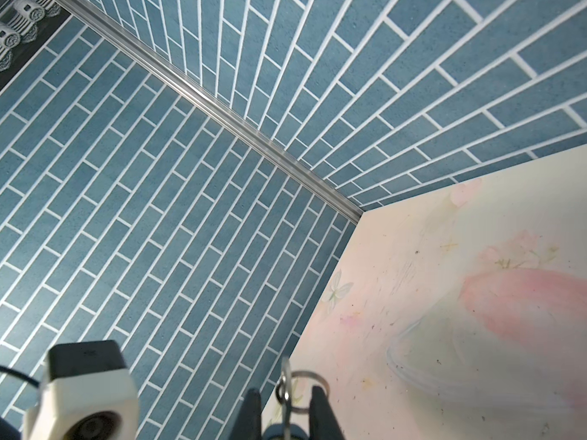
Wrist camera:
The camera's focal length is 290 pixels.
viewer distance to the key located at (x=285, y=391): 84 millimetres
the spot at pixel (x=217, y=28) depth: 512 millimetres
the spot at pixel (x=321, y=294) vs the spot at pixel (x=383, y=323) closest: the spot at pixel (x=383, y=323)
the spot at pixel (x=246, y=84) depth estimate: 604 millimetres
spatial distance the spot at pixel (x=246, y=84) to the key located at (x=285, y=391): 610 millimetres
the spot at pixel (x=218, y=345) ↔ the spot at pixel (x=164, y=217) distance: 313 millimetres
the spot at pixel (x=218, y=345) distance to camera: 669 millimetres
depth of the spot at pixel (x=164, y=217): 669 millimetres
